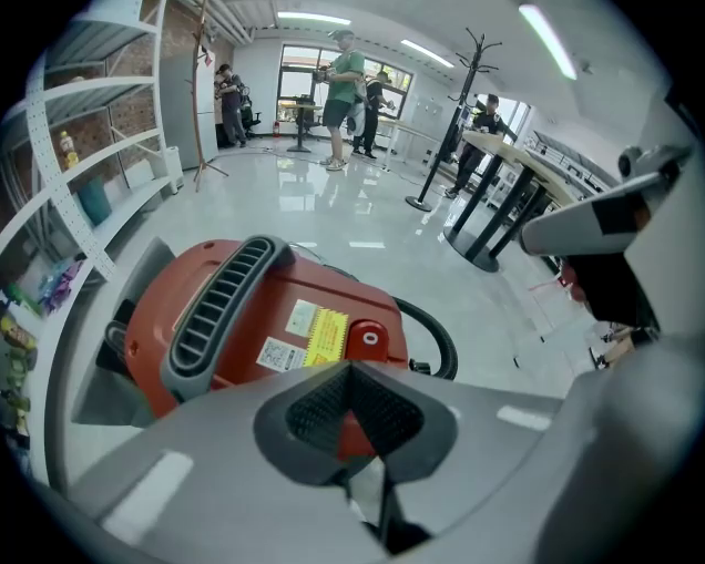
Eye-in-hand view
Can you see whether point (411, 170) or point (318, 216) is farther from the camera? Point (411, 170).
which of point (481, 253) and point (469, 325) does the camera see from farther away Point (481, 253).
Estimate depth: point (414, 249). I need it in cm. Roughly 97.2 cm.
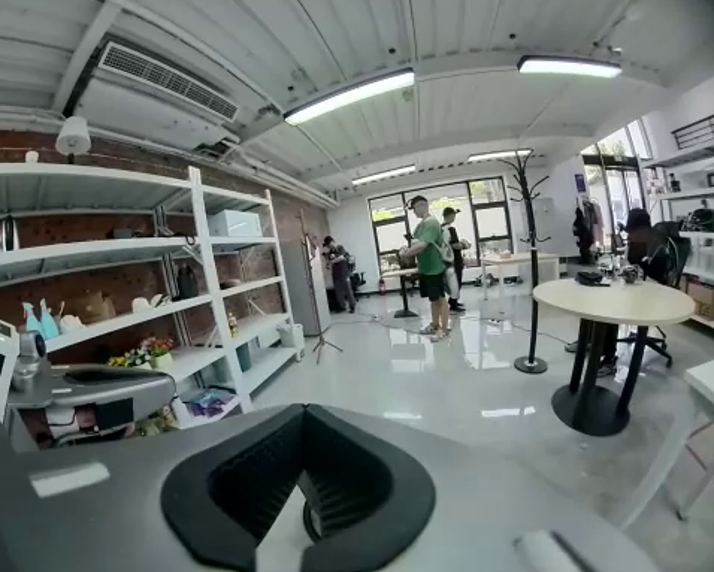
Can you see whether point (413, 184) or point (411, 417) is farther from the camera? Point (413, 184).
which of point (206, 141) and point (327, 136) does the camera see from farther away Point (327, 136).
Estimate depth: point (410, 357). I need it in cm. Roughly 224.9 cm.
